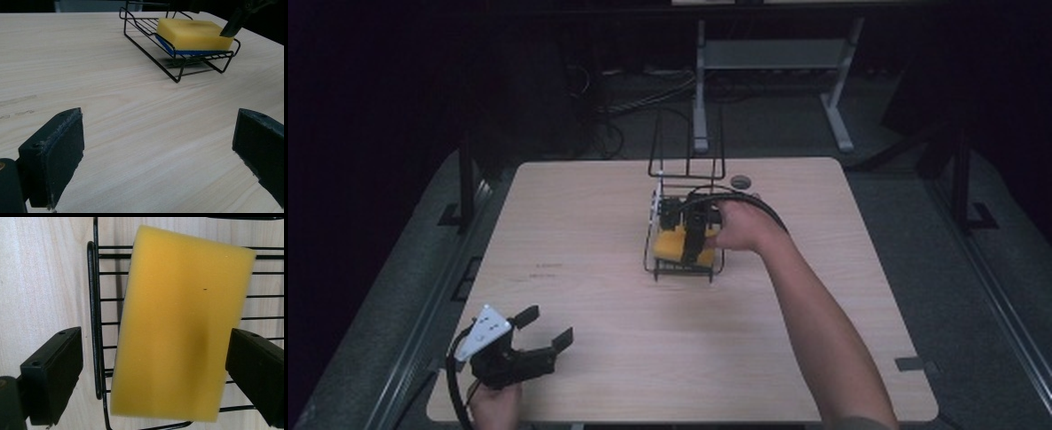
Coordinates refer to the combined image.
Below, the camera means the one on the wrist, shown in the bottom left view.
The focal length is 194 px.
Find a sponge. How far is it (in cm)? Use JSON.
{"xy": [181, 323], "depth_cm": 11.0}
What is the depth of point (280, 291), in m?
0.19
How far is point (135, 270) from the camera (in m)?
0.11
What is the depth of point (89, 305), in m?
0.17
